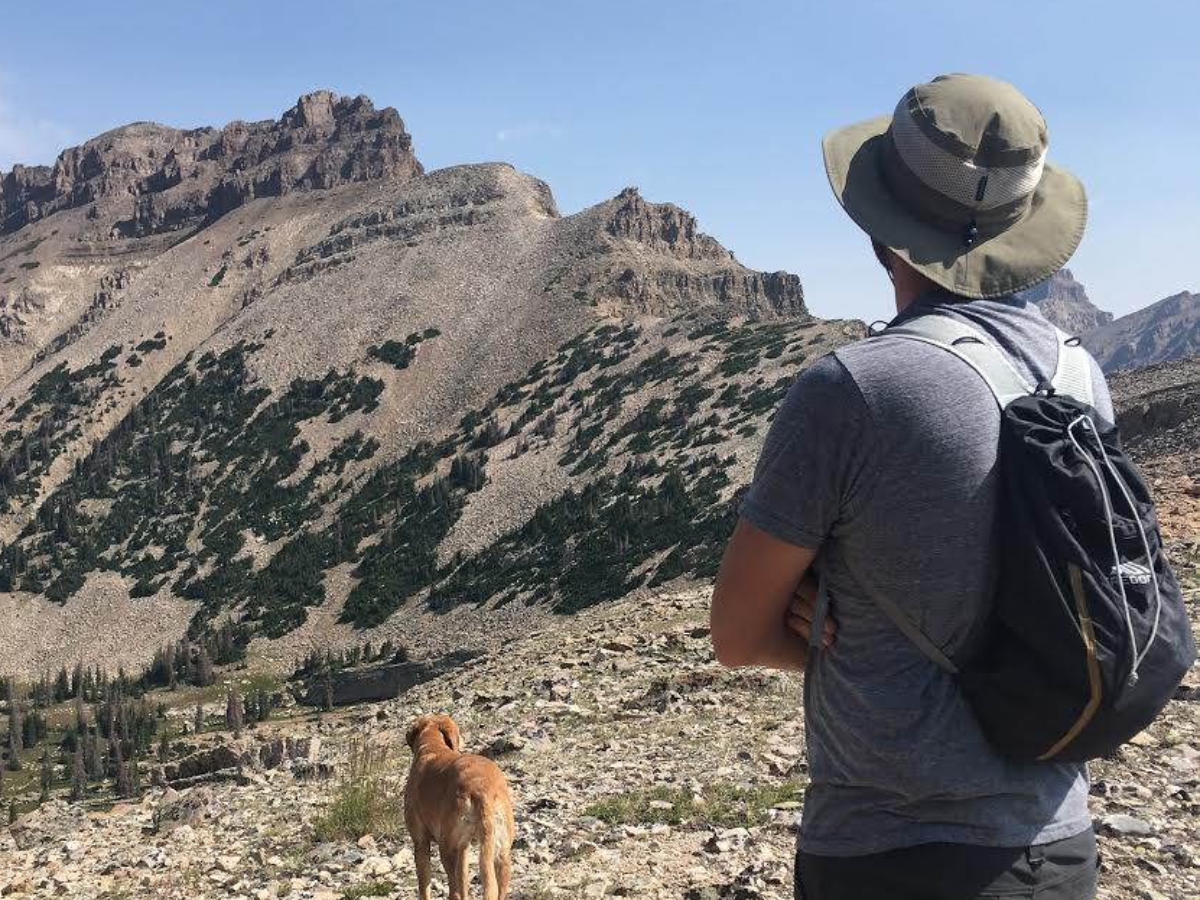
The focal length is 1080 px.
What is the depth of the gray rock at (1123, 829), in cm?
730.9
